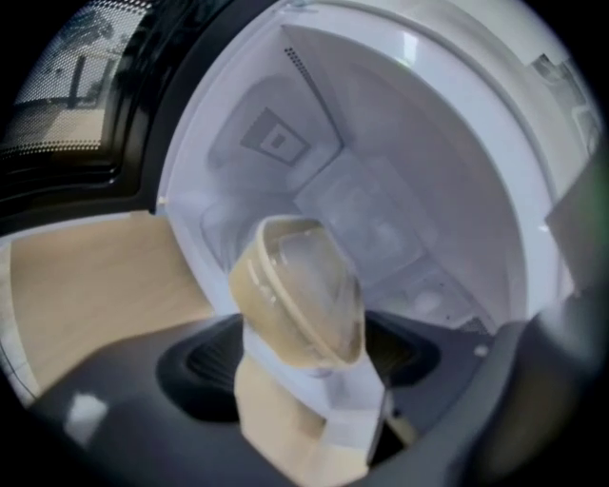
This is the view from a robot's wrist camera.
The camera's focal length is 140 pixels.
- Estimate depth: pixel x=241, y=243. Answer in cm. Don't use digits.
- Fourteen centimetres
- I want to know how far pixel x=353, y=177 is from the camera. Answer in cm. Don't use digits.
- Twenty-six centimetres
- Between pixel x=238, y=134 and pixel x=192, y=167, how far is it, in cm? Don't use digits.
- Six centimetres
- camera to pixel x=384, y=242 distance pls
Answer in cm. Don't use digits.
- Twenty-four centimetres
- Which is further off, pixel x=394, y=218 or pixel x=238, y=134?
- Pixel x=394, y=218
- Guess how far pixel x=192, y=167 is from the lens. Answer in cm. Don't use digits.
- Ten centimetres
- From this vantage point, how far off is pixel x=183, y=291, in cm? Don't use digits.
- Eleven centimetres
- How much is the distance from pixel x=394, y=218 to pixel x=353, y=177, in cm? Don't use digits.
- Eleven centimetres
